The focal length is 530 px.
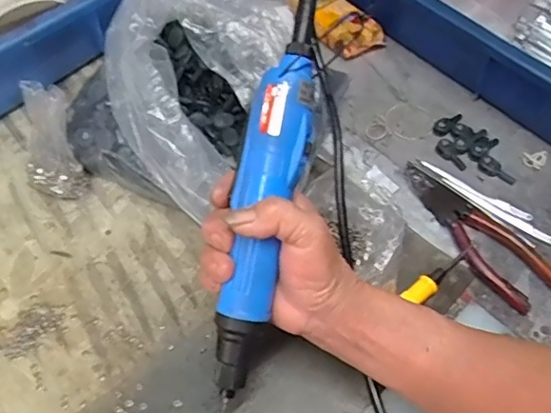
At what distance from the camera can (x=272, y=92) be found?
0.319 meters

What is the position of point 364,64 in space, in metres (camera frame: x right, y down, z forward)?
(0.092, -0.146, 0.545)

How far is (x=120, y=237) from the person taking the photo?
43.8cm

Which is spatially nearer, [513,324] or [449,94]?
[513,324]

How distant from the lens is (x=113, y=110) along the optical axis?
43.6cm

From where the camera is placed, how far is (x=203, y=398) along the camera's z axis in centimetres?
36.8

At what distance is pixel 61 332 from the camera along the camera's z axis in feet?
1.294

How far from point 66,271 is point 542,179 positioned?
0.404 m

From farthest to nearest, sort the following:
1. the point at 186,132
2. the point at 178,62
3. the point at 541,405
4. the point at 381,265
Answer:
the point at 178,62, the point at 186,132, the point at 381,265, the point at 541,405

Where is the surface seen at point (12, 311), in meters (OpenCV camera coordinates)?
(-0.195, 0.078, 0.402)

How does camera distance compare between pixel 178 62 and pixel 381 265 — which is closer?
pixel 381 265

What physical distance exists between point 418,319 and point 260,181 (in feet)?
0.418

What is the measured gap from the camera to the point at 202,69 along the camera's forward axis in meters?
0.486

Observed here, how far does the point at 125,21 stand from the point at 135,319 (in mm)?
234

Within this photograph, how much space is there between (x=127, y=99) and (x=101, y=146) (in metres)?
0.054

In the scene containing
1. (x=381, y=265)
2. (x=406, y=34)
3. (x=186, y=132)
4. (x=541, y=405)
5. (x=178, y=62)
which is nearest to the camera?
(x=541, y=405)

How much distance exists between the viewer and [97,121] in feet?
1.460

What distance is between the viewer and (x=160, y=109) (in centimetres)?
40.9

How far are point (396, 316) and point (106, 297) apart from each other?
221 mm

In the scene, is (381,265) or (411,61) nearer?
(381,265)

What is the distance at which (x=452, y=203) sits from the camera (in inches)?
17.38

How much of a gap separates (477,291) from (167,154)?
0.257 m

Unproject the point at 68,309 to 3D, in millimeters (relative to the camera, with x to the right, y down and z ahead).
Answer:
(-155, 77, 404)
